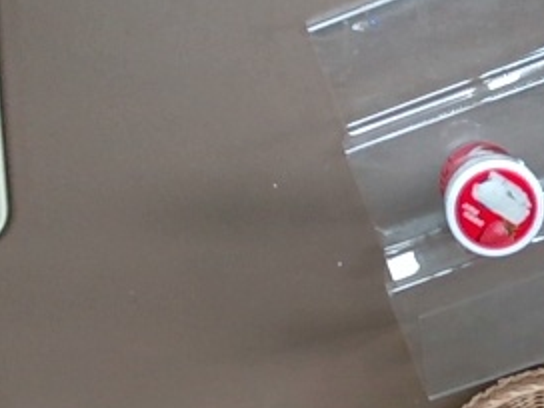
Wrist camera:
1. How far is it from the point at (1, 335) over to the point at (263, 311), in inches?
7.9 inches
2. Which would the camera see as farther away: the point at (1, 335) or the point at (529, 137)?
The point at (1, 335)
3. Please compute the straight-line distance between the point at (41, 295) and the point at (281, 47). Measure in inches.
10.2 inches
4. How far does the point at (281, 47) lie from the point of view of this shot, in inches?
22.7 inches
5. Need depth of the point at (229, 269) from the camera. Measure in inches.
24.2 inches
